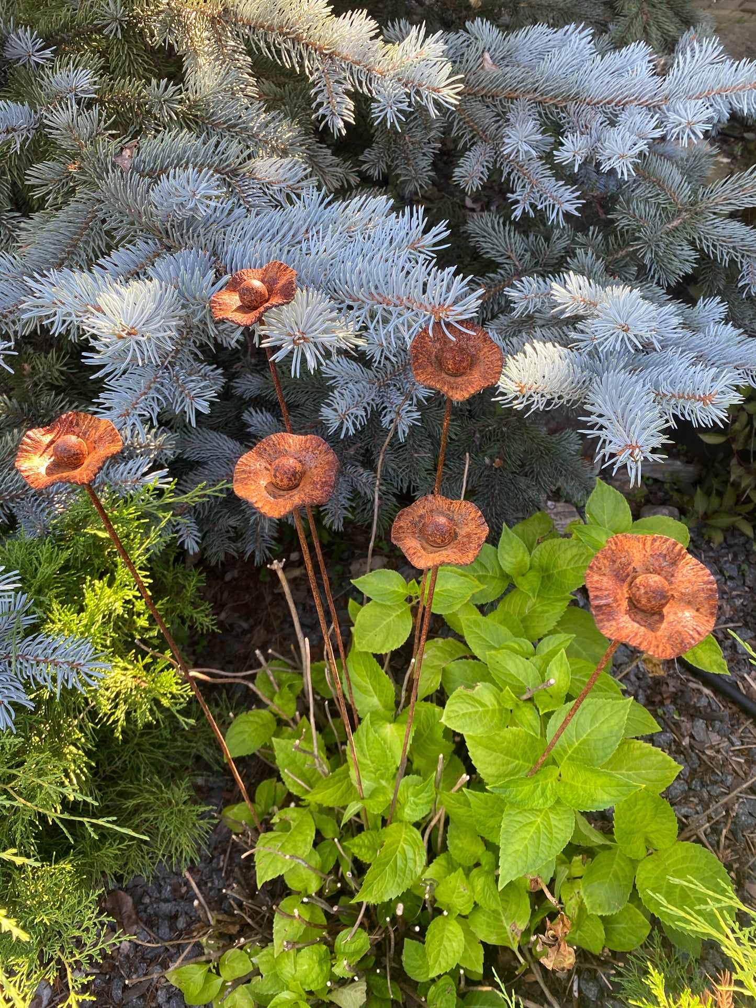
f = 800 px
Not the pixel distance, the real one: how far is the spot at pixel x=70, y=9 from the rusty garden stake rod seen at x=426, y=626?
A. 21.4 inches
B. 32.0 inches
B
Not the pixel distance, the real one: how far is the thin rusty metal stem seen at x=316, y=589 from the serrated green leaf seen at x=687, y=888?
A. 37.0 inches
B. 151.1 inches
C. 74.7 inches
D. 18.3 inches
D
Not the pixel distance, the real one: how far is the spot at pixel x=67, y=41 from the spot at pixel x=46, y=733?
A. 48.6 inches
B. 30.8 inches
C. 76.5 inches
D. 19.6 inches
B
